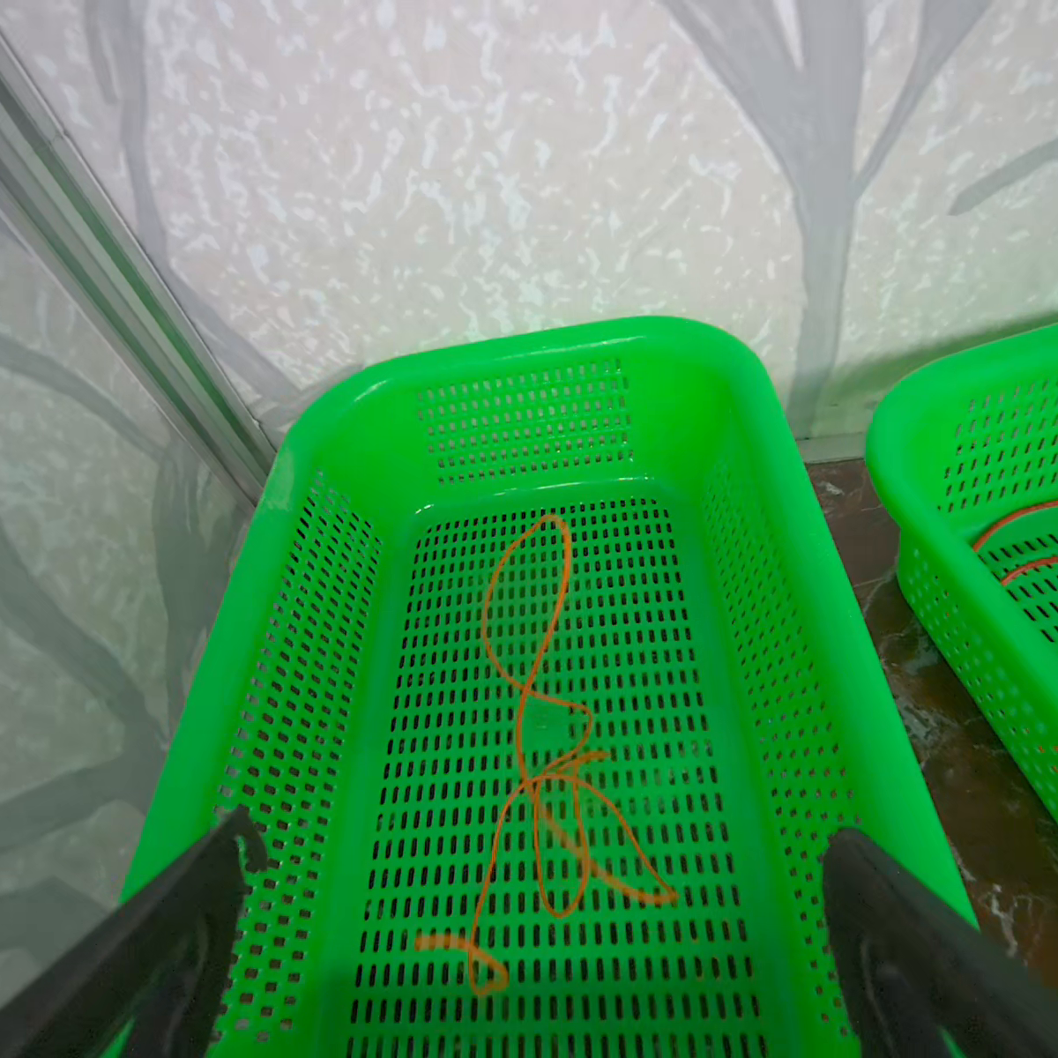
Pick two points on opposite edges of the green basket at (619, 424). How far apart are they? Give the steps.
True size ≈ 26.5 cm
Opposite edges: (193, 688), (886, 688)
Size in pixels = 886 - 193 = 693 px
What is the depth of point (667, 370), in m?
0.341
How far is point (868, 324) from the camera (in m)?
0.360
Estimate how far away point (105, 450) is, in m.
0.335
